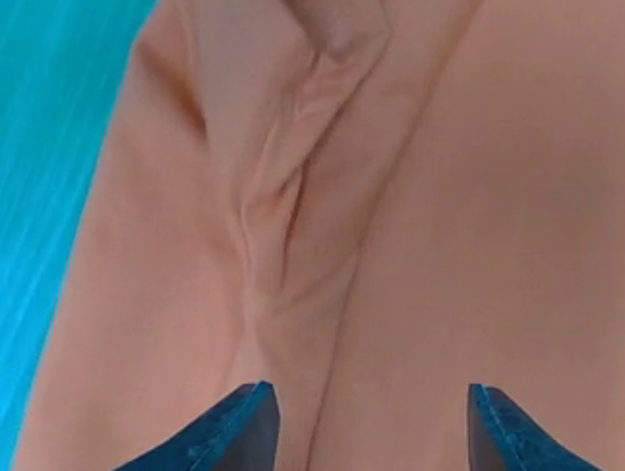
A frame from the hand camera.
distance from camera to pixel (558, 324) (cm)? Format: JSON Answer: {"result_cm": 21.2}
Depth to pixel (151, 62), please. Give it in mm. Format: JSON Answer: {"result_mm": 236}
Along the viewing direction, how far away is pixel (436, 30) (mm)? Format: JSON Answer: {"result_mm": 229}
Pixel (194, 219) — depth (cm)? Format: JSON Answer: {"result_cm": 22.7}
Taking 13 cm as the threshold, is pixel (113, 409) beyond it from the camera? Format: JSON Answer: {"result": true}
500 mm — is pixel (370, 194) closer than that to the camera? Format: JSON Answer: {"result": true}
